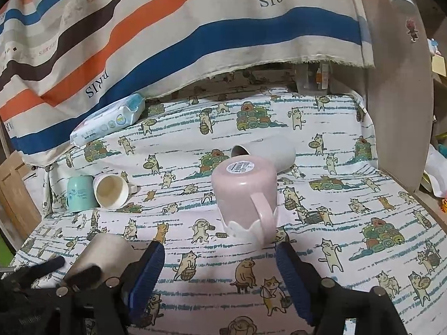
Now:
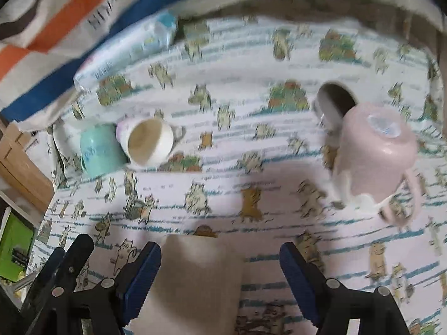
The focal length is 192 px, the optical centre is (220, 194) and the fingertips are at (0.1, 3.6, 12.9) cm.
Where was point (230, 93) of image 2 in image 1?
[172, 161]
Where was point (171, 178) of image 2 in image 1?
[119, 215]
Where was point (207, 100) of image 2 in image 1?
[156, 166]
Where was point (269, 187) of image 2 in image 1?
[175, 223]
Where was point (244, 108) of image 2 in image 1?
[182, 173]
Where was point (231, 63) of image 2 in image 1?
[171, 138]
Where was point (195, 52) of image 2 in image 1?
[147, 130]
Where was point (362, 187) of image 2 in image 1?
[229, 217]
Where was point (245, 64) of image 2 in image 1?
[181, 138]
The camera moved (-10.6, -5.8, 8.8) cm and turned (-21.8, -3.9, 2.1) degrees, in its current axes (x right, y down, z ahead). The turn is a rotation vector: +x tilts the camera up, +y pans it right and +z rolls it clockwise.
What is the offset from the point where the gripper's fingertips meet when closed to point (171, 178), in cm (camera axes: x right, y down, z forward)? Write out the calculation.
Match in image 1: (119, 215)
Lens distortion: too large to triangulate
Depth ~ 24.3 cm
Right of the camera ~ -6.4 cm
Down from the camera ~ -2.1 cm
Offset = (right, down, depth) - fingertips = (-6.4, -2.1, 24.3) - (0.1, 3.6, 12.9) = (-6.5, -5.7, 11.4) cm
If I closed now, would that point be between the fingertips? no
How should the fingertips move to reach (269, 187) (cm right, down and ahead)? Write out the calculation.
Match in image 1: (175, 223)
Lens distortion: small
Corrected for the turn = (175, 223) rotated by (21.8, 3.9, -2.1) degrees = (188, 150)
Disparity in x = 188 - 269 = -81 px
Pixels from centre = 188 - 220 = -32 px
Depth = (focal length * move right - pixels from centre * move ahead) / disparity = (192 * (-10.6) - (-32) * 8.8) / (-81) = (-2035.2 - (-281.6)) / (-81) = -1753.6 / (-81) = 21.6 cm
Right of the camera = (x - centre x) * depth / focal length = (269 - 220) * 21.6 / 192 = 5.5 cm
Down from the camera = (y - centre y) * depth / focal length = (187 - 194) * 21.6 / 192 = -0.8 cm
Offset = (right, down, depth) - fingertips = (5.5, -0.8, 21.6) - (0.1, 3.6, 12.9) = (5.4, -4.4, 8.7) cm
If I closed now, would that point be between the fingertips? no
